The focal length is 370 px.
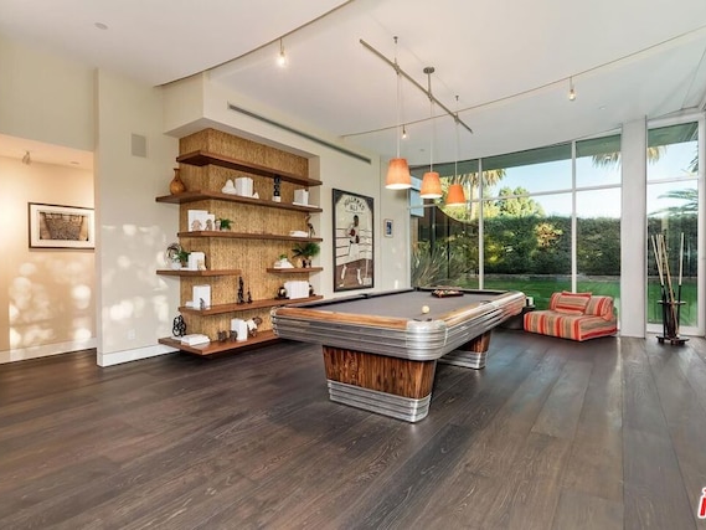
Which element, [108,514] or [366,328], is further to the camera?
[366,328]

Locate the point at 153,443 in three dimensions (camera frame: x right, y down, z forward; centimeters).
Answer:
(-135, 121, 256)

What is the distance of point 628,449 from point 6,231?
672 centimetres

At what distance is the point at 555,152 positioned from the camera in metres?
6.84

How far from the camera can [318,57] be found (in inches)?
154

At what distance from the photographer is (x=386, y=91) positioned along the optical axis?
467 cm

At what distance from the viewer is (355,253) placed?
7.06 metres

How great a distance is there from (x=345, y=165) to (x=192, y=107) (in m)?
2.83

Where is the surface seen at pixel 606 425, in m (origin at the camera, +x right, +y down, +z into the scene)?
(1.88, 1.19, 2.72)

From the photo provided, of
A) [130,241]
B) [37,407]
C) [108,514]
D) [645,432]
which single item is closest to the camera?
[108,514]

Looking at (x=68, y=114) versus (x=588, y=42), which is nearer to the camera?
(x=588, y=42)

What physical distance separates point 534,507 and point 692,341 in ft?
17.2

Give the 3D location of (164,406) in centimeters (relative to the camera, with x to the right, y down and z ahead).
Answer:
(-161, 121, 322)

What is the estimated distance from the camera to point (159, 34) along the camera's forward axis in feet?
11.7

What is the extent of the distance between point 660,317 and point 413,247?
4.66 meters

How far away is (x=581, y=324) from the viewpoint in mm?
5484

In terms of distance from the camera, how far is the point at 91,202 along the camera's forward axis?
18.1 ft

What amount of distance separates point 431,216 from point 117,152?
6115 millimetres

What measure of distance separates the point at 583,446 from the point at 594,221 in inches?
205

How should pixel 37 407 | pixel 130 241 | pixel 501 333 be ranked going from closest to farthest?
pixel 37 407 < pixel 130 241 < pixel 501 333

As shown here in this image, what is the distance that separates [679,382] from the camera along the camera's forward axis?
11.8 feet

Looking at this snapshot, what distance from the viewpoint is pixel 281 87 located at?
4.65 m
